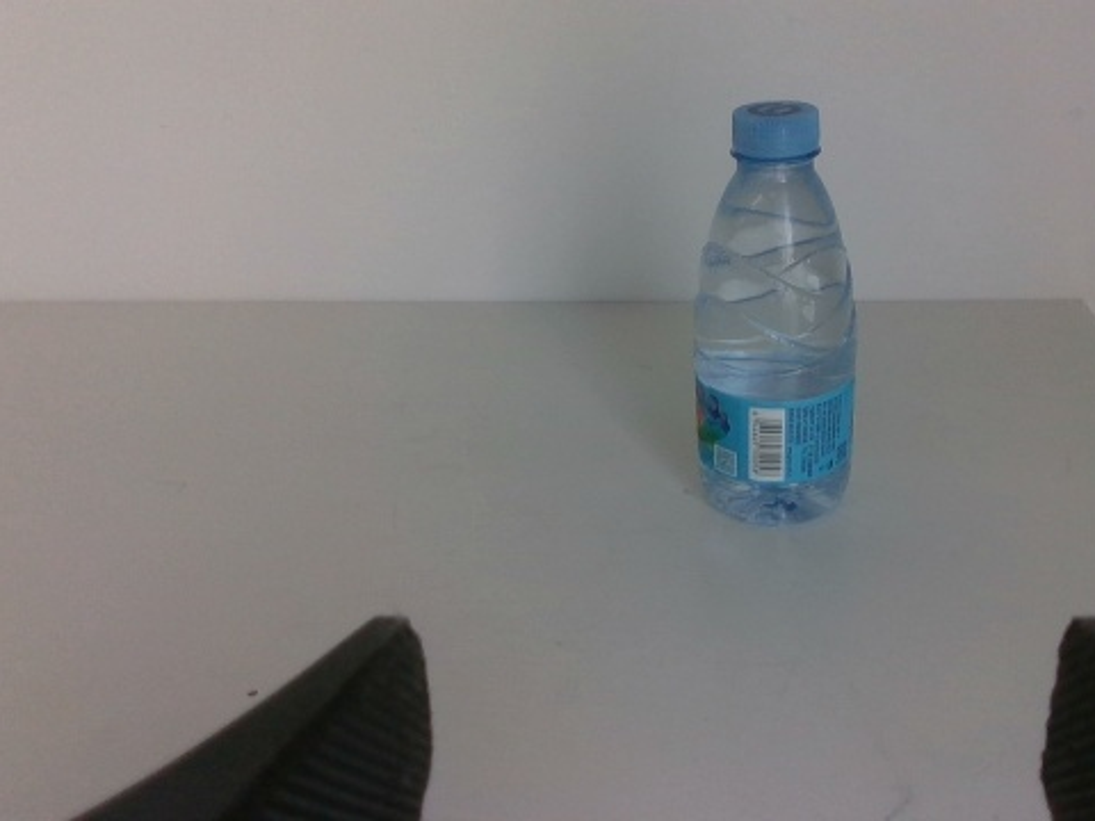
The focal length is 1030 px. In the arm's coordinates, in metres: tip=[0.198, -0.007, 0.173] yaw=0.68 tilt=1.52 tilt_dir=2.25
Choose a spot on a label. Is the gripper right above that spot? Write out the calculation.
Label: pixel (774, 427)
Spot straight below the gripper: below the image
Offset right in the image ≈ 0.021 m
Offset up in the image ≈ 0.255 m
Image right, in the arm's axes = (cos(yaw), sin(yaw)) = (cos(0.68), sin(0.68)) = (0.778, 0.629)
Image up, in the arm's axes = (-sin(yaw), cos(yaw)) = (-0.629, 0.778)
Move = offset right · image right + offset up · image up = 0.021 · (0.778, 0.629) + 0.255 · (-0.629, 0.778) = (-0.144, 0.212) m
Target = tip + move = (0.198, -0.007) + (-0.144, 0.212) = (0.054, 0.205) m
Distance to move = √((-0.144)² + 0.212²) = 0.256 m
Lined up (within 0.02 m)? 0.256 ≥ 0.02, so no
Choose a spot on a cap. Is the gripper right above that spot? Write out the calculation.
Cap: pixel (776, 126)
Spot straight below the gripper: below the image
Offset right in the image ≈ 0.024 m
Offset up in the image ≈ 0.262 m
Image right, in the arm's axes = (cos(yaw), sin(yaw)) = (cos(0.68), sin(0.68)) = (0.778, 0.629)
Image up, in the arm's axes = (-sin(yaw), cos(yaw)) = (-0.629, 0.778)
Move = offset right · image right + offset up · image up = 0.024 · (0.778, 0.629) + 0.262 · (-0.629, 0.778) = (-0.146, 0.219) m
Target = tip + move = (0.198, -0.007) + (-0.146, 0.219) = (0.052, 0.212) m
Distance to move = √((-0.146)² + 0.219²) = 0.263 m
Lined up (within 0.02 m)? 0.263 ≥ 0.02, so no
